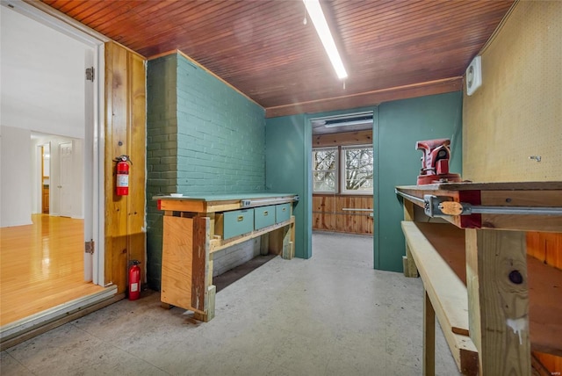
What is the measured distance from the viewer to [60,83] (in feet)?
12.9

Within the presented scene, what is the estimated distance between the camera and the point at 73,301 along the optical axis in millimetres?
1925

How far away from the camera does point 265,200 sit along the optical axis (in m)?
2.76

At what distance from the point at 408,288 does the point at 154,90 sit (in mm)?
3655

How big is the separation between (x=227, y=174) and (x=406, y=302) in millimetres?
2564

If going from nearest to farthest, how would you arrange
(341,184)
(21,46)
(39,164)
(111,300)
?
1. (111,300)
2. (21,46)
3. (341,184)
4. (39,164)

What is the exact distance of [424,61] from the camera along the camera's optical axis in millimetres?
2604

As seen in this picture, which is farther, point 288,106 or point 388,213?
point 288,106

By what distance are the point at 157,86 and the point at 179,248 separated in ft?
5.86

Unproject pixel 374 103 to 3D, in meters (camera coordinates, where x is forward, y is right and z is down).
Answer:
(3.37, 1.38, -1.25)

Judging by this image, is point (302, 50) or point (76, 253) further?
point (76, 253)

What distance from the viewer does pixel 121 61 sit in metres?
2.35

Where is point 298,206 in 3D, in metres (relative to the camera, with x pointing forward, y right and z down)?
(3.81, 0.29, 0.30)

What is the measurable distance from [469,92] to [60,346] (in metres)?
4.47

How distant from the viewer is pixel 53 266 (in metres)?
2.73

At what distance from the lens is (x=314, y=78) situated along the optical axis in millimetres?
3033

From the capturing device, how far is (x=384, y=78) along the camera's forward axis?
2988mm

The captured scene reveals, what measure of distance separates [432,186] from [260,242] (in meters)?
3.38

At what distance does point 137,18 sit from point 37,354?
2629mm

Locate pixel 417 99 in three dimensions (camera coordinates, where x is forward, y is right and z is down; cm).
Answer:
(315, 189, -122)

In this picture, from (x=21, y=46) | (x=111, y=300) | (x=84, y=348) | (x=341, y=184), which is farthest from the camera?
(x=341, y=184)

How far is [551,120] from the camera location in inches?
56.0

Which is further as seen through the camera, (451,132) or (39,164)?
(39,164)
